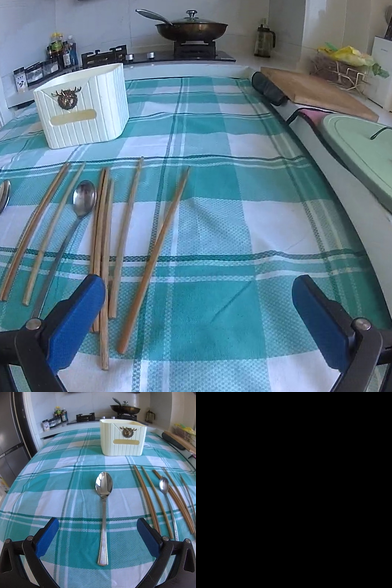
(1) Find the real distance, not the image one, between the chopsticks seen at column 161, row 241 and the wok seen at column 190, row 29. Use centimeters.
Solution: 89.3
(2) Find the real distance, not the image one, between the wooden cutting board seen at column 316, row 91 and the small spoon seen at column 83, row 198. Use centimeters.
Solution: 48.5
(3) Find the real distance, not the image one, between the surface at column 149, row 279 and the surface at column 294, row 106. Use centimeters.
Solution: 37.3
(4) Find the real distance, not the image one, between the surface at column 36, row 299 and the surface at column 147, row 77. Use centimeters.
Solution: 75.5
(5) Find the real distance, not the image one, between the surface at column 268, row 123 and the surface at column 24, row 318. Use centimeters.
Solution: 48.8
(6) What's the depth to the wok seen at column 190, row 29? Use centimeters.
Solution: 74.0
